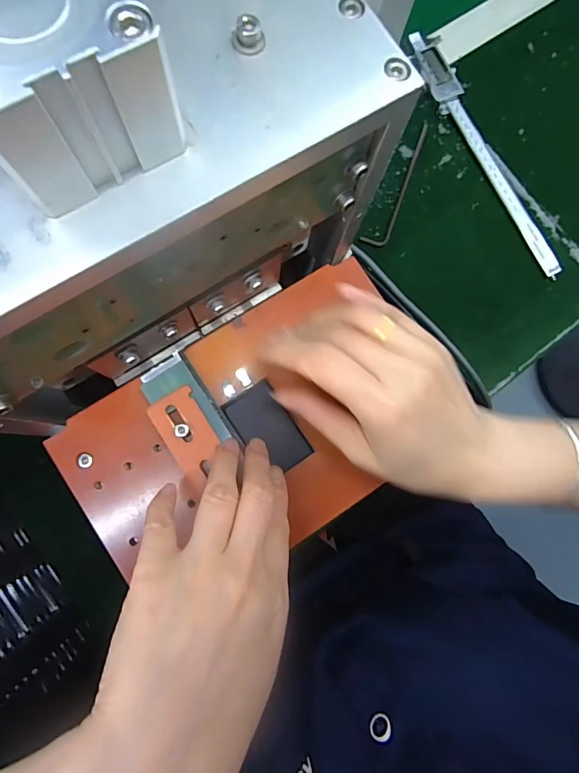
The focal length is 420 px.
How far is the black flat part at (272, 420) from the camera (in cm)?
26.1
